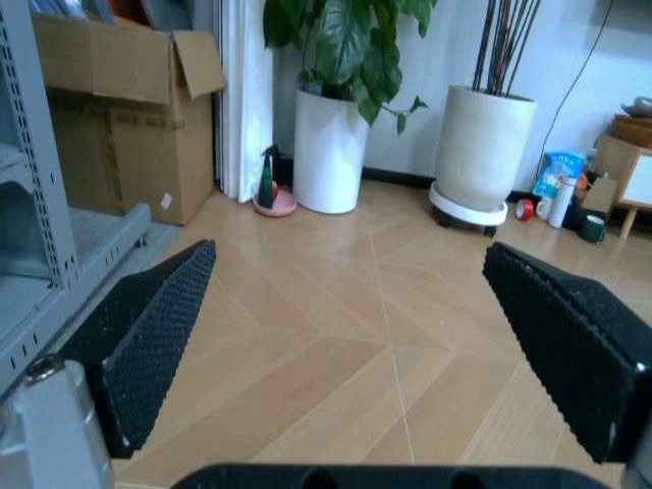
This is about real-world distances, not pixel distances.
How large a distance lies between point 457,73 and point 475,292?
1.078m

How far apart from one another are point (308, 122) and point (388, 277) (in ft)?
2.101

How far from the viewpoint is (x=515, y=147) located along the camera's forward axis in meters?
1.469

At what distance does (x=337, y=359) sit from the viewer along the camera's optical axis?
0.909 m

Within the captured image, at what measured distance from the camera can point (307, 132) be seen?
58.95 inches

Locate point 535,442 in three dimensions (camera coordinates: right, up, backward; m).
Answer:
(0.509, -0.355, -0.786)

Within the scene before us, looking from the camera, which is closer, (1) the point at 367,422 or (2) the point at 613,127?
(1) the point at 367,422

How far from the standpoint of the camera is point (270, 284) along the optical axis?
3.672 feet

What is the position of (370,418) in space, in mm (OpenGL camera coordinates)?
(110, -307, -781)

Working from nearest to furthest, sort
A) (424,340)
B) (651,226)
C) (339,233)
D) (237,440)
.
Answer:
(237,440)
(424,340)
(339,233)
(651,226)

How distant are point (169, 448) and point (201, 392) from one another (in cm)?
12.2

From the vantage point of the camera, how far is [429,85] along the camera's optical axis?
1.891 m

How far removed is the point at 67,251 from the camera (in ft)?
2.818

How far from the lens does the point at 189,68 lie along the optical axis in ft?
3.791

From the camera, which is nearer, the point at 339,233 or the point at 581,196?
the point at 339,233

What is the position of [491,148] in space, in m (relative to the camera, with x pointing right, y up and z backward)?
(0.747, 0.327, -1.461)

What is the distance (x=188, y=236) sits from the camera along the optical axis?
1263 mm

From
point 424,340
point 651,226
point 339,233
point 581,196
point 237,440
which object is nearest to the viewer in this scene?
point 237,440

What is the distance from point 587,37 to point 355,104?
1.420m

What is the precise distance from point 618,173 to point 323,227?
165.7 centimetres

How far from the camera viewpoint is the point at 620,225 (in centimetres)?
203.6

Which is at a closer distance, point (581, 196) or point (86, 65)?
point (86, 65)

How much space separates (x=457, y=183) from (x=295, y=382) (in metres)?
1.131
